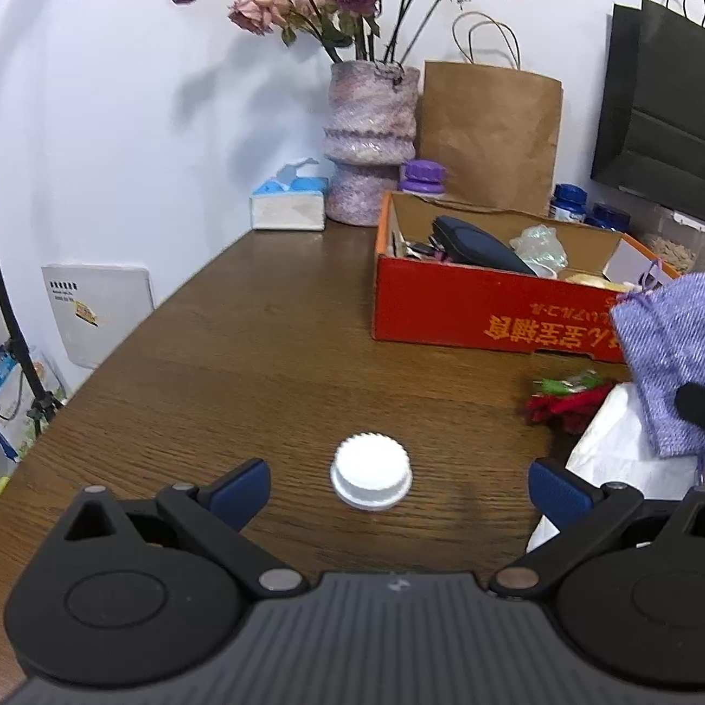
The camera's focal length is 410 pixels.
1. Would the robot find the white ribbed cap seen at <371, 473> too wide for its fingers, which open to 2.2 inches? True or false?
false
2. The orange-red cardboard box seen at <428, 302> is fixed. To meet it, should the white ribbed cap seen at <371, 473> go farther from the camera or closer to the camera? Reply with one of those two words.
farther
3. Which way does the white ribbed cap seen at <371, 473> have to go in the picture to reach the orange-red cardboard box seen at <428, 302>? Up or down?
up
